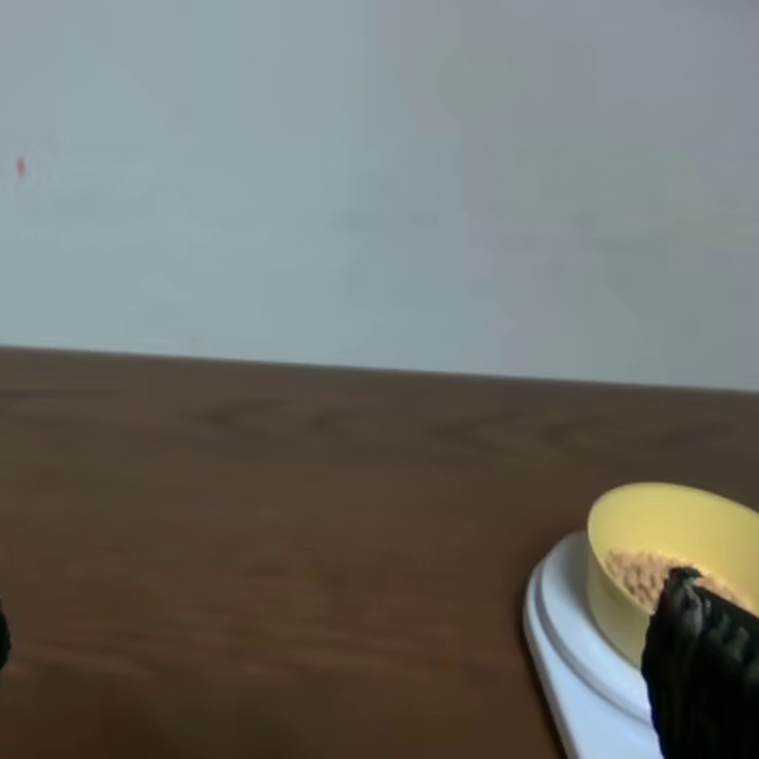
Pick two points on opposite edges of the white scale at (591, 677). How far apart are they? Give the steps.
True size ≈ 3.8 cm
Edges: (538, 672), (612, 647)
Size in pixels = √((612 - 538)² + (672 - 647)²) = 78 px
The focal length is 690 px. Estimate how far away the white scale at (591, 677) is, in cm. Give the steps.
Distance = focal length · true size / size in pixels = 690 · 3.8 / 78 = 33.6 cm
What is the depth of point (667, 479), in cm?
55.2
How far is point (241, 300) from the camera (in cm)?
62.6
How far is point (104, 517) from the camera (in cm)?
43.7
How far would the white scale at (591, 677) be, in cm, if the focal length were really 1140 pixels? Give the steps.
Distance = focal length · true size / size in pixels = 1140 · 3.8 / 78 = 55.5 cm
